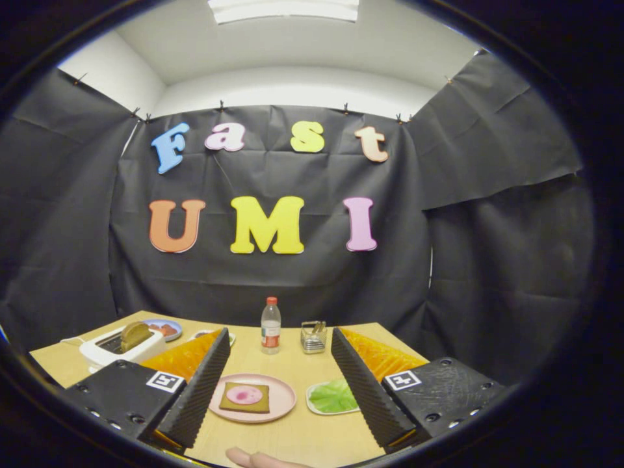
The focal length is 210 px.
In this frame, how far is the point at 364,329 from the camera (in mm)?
793

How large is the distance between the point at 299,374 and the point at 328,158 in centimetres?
110.1

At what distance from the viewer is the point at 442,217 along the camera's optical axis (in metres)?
0.94

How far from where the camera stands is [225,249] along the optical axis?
931 mm

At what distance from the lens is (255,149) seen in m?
0.99

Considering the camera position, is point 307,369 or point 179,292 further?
point 179,292

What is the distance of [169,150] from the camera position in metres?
0.87

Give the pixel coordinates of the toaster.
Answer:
(115,351)

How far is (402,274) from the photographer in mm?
1025

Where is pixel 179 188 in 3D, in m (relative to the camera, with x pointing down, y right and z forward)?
(-0.276, -0.664, 0.889)

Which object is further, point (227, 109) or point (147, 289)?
point (227, 109)

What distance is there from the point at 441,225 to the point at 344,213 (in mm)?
539

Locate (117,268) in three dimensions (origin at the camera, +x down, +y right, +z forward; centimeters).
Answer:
(20.0, -97.7, 69.7)

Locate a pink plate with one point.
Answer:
[284, 396]

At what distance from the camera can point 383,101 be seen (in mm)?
1168

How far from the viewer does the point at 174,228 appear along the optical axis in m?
0.87

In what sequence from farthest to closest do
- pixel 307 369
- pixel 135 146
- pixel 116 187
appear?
pixel 135 146 > pixel 116 187 > pixel 307 369

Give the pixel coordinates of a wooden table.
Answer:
[313, 429]

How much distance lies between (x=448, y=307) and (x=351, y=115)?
1.37 metres

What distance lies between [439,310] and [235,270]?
3.546 feet
